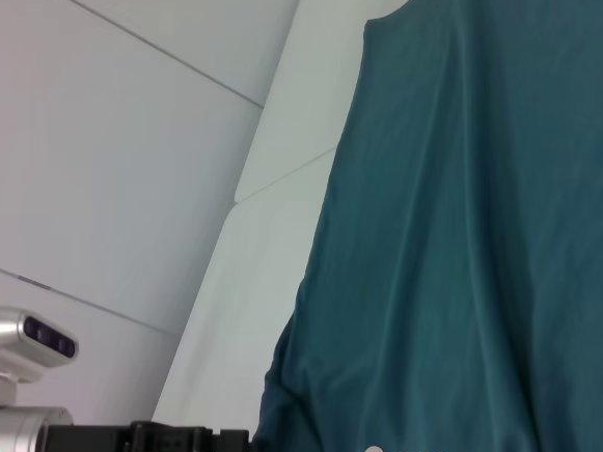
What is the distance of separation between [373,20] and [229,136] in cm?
39.7

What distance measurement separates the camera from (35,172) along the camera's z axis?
897 mm

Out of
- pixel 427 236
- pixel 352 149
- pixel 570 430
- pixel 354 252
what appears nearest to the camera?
pixel 570 430

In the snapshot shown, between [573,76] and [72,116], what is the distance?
0.737 m

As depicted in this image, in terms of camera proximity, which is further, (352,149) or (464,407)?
(352,149)

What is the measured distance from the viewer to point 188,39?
1.016 m

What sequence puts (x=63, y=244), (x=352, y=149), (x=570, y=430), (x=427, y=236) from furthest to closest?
(x=63, y=244) → (x=352, y=149) → (x=427, y=236) → (x=570, y=430)

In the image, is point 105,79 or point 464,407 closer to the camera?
point 464,407

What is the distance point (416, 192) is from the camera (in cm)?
47.1

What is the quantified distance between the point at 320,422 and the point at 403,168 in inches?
8.38

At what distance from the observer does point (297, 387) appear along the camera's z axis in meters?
0.508

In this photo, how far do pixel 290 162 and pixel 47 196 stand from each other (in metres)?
0.363

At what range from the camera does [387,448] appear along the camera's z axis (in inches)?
15.26

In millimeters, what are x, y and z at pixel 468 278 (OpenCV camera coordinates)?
(103, 32, 391)

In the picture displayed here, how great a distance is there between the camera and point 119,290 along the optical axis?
944mm

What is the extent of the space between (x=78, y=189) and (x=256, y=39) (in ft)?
1.300

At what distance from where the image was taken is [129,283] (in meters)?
0.951

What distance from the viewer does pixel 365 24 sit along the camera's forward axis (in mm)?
724

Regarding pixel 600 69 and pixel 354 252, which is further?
pixel 354 252

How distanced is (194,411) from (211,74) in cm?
55.7

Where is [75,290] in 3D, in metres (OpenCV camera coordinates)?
(-0.327, 0.094, 0.914)

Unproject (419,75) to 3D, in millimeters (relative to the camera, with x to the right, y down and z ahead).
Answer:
(106, -136, 566)

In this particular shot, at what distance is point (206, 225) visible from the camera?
39.87 inches
